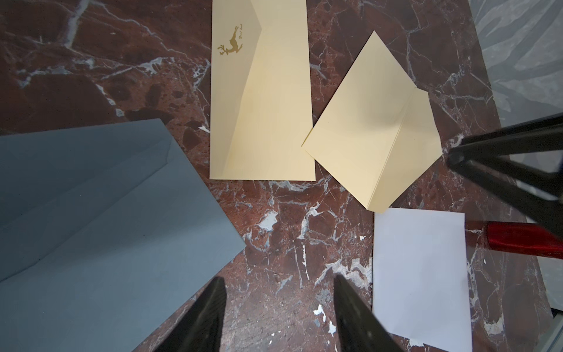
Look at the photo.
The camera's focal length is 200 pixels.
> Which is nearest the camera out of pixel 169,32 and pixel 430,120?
pixel 169,32
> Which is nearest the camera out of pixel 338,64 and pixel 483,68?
pixel 338,64
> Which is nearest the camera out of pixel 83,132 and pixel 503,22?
pixel 83,132
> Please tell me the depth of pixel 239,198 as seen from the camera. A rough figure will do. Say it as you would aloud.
one hundred eighty-three millimetres
